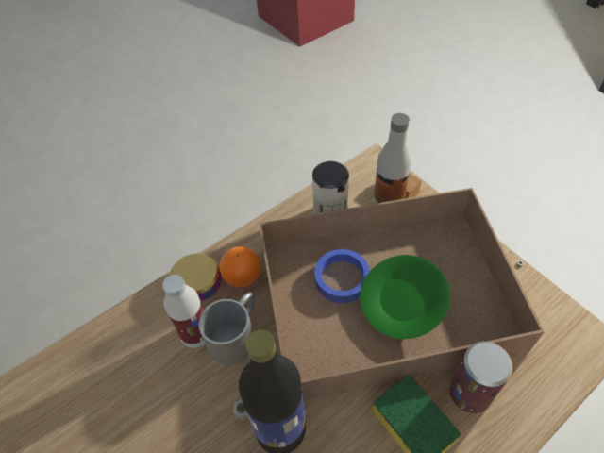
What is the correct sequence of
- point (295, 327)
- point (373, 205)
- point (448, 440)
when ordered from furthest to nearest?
point (373, 205), point (295, 327), point (448, 440)

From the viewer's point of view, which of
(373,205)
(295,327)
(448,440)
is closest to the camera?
(448,440)

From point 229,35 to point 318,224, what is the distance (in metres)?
2.108

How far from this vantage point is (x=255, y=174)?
2195mm

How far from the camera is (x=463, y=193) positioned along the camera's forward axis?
0.979 metres

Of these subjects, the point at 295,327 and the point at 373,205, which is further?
the point at 373,205

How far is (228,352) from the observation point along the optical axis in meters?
0.828

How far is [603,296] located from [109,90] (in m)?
2.265

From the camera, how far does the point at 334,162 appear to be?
96.1 centimetres

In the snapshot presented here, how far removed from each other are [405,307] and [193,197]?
1.404 m

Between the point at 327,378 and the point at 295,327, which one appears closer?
the point at 327,378

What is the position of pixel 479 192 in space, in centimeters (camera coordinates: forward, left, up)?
(209.2, -71.1, 13.8)

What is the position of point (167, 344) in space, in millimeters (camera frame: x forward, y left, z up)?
(894, 221, -196)

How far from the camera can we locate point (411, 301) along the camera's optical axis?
88.7 cm

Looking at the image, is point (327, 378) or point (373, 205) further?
point (373, 205)

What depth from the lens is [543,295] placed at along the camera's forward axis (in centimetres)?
91.6

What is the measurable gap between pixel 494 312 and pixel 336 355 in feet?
0.927

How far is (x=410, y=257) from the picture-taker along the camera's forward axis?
0.915 metres

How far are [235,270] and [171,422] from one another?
0.833 ft

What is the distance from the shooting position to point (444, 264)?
96.0cm

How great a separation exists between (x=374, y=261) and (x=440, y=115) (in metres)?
1.587

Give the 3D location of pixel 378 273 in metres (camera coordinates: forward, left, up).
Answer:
(0.918, -0.134, -0.081)

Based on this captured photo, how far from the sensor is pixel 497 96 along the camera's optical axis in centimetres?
243.4
